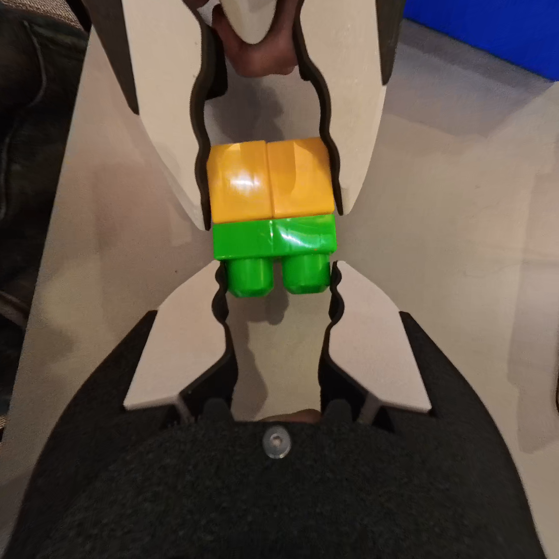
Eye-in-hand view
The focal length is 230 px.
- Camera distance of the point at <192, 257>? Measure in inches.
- Roughly 7.3 in.
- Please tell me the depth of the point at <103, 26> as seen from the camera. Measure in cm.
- It's about 8.3 cm away.
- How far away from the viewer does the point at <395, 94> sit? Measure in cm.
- About 21.9 cm from the camera.
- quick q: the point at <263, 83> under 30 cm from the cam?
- yep
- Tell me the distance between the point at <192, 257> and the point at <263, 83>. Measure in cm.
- Best guess: 15.8 cm.
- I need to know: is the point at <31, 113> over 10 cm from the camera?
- yep
